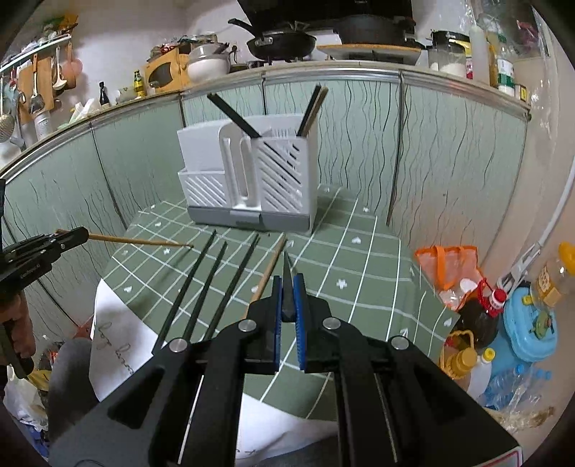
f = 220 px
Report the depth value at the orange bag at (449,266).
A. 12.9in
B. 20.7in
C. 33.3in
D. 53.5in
B
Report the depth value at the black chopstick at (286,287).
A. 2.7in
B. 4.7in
B
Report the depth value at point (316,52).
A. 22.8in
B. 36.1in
B
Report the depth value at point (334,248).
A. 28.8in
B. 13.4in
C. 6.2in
B
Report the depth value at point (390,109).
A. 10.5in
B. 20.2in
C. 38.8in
B
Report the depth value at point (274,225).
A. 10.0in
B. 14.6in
B
